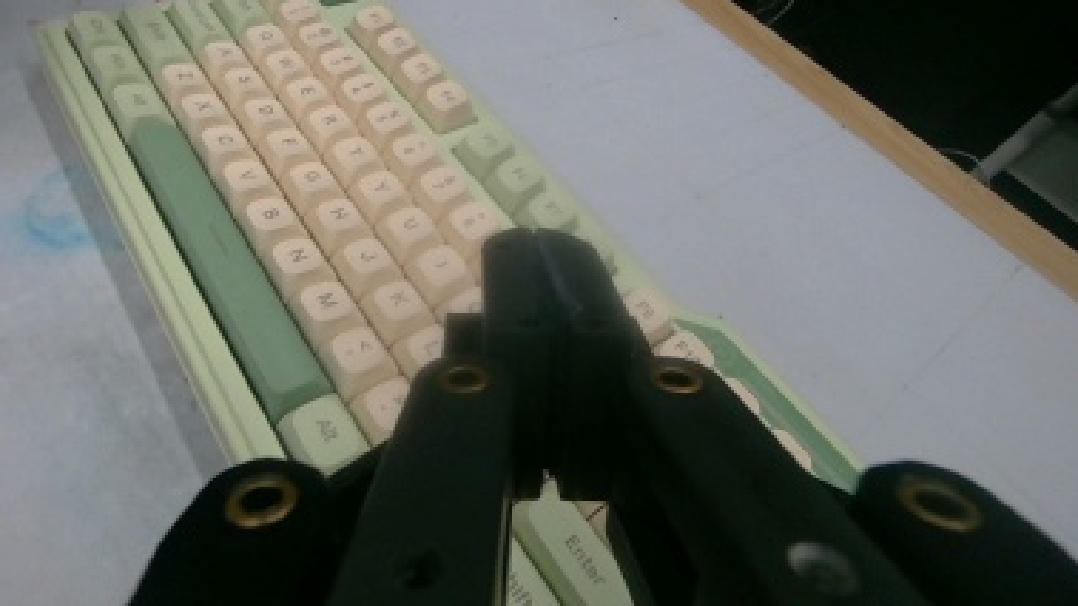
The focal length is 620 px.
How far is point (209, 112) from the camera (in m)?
0.219
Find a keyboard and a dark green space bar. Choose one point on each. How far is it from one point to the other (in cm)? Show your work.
Keyboard: at (314, 172), depth ≈ 21.2 cm
Dark green space bar: at (280, 368), depth ≈ 16.6 cm
Difference in the image plane ≈ 6.0 cm
Depth difference = 21.2 − 16.6 = 4.6 cm
Total distance = √(difference in the image plane² + depth difference²) = √(6.0² + 4.6²) = 7.6 cm
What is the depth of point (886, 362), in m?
0.262
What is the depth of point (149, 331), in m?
0.194
